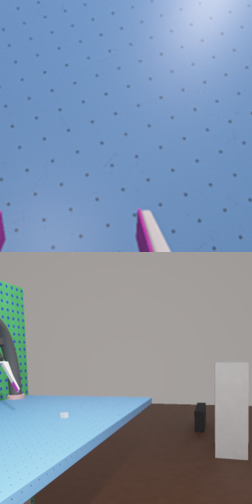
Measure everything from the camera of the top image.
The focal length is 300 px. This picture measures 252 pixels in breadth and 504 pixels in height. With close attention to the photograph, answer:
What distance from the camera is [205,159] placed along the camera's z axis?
0.863 feet

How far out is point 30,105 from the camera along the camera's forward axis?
0.897ft

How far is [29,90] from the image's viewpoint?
0.281 metres

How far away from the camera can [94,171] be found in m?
0.247

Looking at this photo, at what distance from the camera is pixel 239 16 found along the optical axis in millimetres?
350

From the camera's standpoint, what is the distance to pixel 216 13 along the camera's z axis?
349 mm

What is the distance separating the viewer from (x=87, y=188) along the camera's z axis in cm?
23.9
